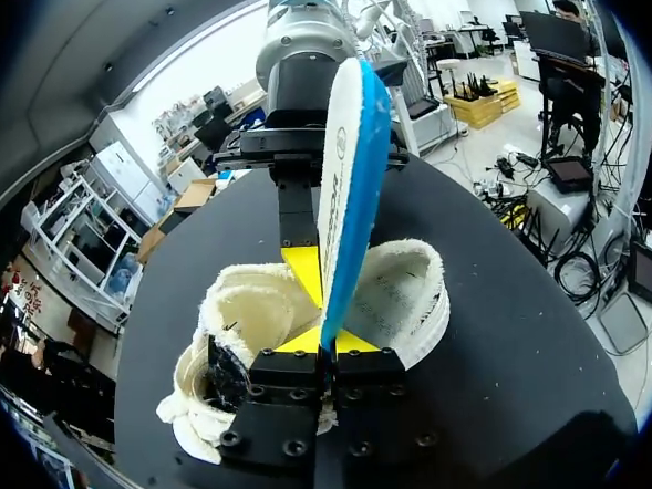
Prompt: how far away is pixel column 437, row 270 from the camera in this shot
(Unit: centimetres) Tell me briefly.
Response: Depth: 12.8 cm.

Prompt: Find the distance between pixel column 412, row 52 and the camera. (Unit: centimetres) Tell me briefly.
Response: 115.4 cm or so.

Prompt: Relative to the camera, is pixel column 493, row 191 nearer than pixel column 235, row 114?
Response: yep

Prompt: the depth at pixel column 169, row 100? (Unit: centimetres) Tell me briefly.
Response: Estimated at 315.8 cm.

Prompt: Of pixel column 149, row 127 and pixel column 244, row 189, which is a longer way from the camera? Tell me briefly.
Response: Pixel column 149, row 127 is the more distant one.

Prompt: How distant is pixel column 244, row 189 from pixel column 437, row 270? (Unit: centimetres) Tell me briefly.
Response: 45.5 cm

